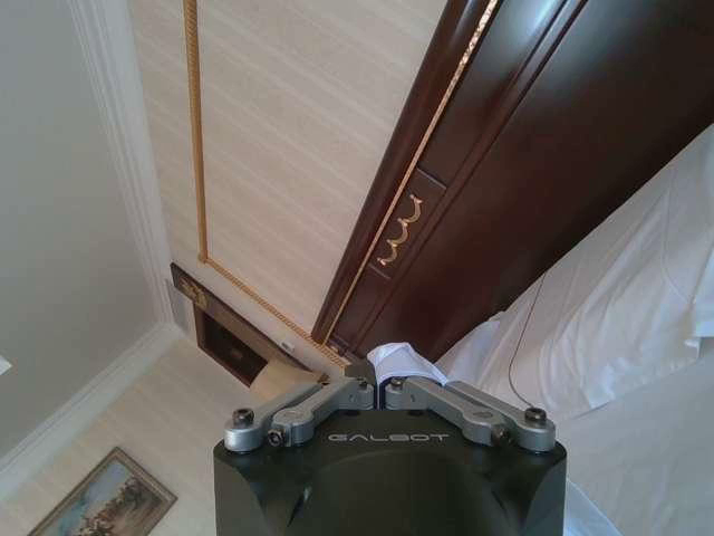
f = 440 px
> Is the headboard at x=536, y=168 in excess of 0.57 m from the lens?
yes
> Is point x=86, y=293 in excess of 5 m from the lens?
no
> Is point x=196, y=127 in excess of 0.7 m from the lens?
yes
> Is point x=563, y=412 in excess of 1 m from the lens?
no
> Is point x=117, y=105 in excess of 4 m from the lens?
no
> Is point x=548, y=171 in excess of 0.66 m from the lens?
yes
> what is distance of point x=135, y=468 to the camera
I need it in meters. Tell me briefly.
Estimated at 3.19 m.
